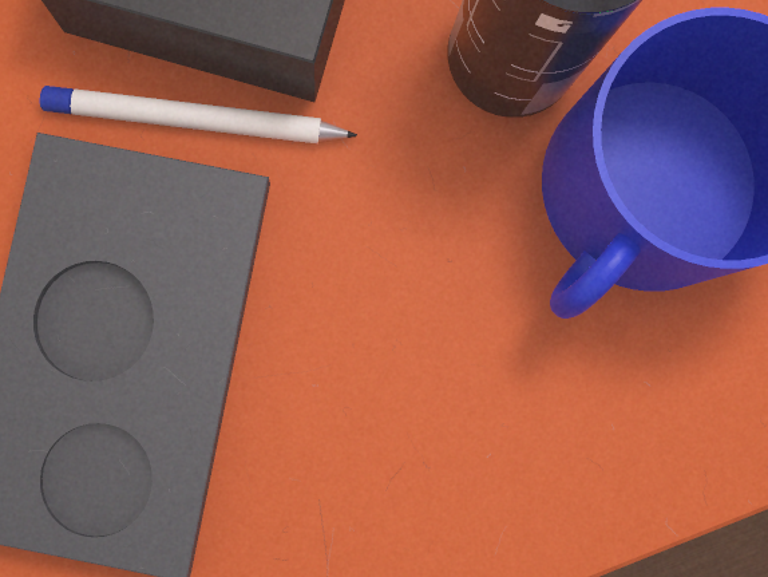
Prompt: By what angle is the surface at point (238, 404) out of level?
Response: ~0°

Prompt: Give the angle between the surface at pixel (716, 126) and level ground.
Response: ~0°

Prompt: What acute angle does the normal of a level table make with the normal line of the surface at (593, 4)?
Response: ~46°

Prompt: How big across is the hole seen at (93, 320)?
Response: ~46 mm

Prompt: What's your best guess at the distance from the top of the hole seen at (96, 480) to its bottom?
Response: ~4 mm

